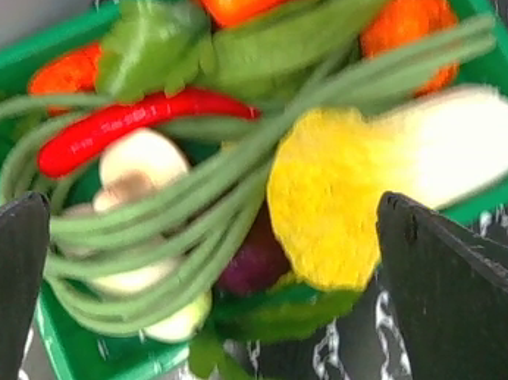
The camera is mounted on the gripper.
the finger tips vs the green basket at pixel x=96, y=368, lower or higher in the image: higher
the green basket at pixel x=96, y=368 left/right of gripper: left
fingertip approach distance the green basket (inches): 2
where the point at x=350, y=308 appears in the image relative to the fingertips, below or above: below
